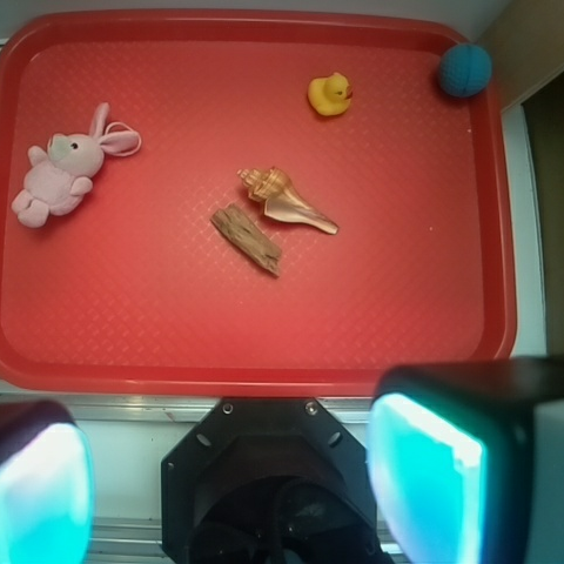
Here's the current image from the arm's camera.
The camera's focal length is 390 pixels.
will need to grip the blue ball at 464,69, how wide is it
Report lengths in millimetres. ~40 mm
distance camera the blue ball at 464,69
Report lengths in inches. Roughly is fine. ~11 in
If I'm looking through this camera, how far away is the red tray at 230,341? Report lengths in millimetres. ~286 mm
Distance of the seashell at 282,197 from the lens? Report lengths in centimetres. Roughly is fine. ~27 cm
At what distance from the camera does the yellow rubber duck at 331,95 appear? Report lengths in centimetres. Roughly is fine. ~29 cm
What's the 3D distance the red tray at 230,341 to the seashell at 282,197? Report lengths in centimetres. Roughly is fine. ~11 cm
